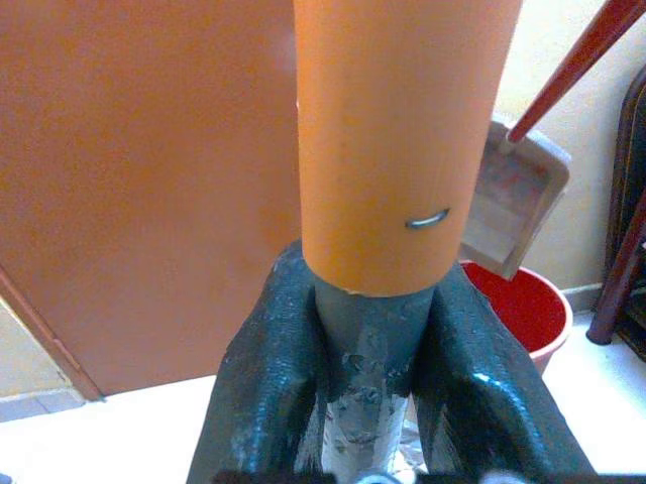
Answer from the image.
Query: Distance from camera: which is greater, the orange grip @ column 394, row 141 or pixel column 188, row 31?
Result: pixel column 188, row 31
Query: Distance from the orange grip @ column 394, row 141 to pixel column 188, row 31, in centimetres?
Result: 68.4
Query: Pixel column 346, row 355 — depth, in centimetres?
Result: 6.9
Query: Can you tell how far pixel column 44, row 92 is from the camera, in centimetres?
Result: 64.1
